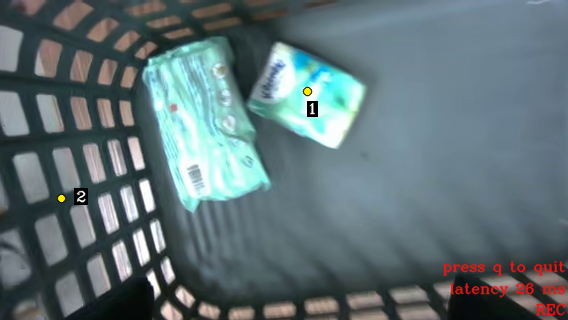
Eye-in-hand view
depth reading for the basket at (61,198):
18.5 centimetres
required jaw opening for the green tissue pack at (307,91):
7.5 centimetres
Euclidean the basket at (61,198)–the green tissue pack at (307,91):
16.9 centimetres
